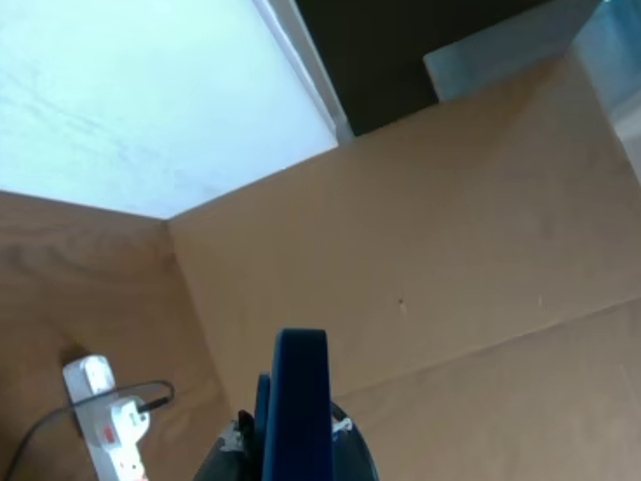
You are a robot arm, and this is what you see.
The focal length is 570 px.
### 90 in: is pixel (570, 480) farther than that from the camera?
No.

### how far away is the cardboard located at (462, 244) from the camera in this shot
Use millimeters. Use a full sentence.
Looking through the camera, the cardboard located at (462, 244) is about 963 mm away.

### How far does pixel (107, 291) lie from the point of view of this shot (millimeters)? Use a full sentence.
Pixel (107, 291) lies at roughly 770 mm from the camera.

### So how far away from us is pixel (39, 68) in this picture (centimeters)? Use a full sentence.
Pixel (39, 68) lies at roughly 40.1 cm from the camera.

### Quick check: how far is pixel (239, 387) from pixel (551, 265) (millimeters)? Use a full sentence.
The vector from pixel (239, 387) to pixel (551, 265) has a length of 577 mm.

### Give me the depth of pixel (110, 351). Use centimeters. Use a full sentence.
The distance from the camera to pixel (110, 351) is 72.2 cm.

